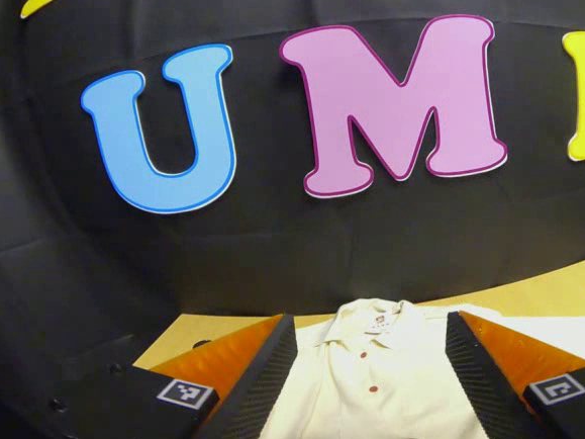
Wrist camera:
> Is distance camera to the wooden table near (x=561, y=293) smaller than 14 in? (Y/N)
N
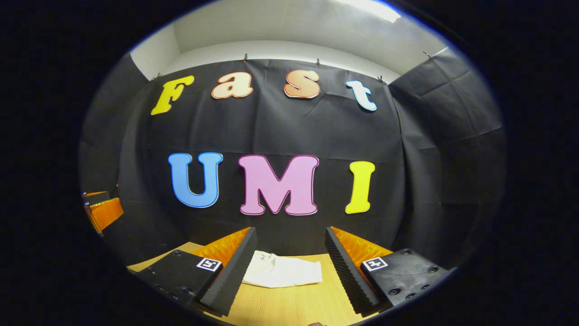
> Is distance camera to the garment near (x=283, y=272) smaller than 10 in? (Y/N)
N
